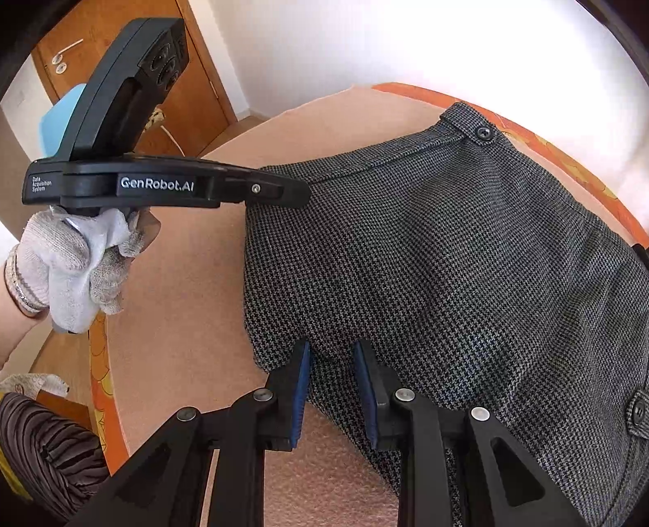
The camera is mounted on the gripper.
What's the z-distance of the spot at pixel [448, 413] from the camera? [millimeters]
=> 62 millimeters.
how far away is the spot at pixel [512, 331] from the spot at pixel [257, 341]
[millimeters]
=> 127 millimeters.
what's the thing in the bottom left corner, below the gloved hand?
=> It's a dark, ribbed bundle that looks like gathered or pleated material.
Estimate depth: the spot at pixel [257, 341]. [millimeters]
=> 123 millimeters.
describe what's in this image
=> A gloved hand holds a black Genrobot.AI gripper over a dark woven garment on a tan surface with an orange patterned border, with a second gripper's jaws in the foreground.
Is the pants located at [448, 260] or is the spot at pixel [331, 108] the farther one from the camera?
=> The spot at pixel [331, 108].
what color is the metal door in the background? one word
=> Wooden
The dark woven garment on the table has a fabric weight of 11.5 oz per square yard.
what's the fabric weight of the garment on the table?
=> Its fabric weight is 11.5 oz per square yard.
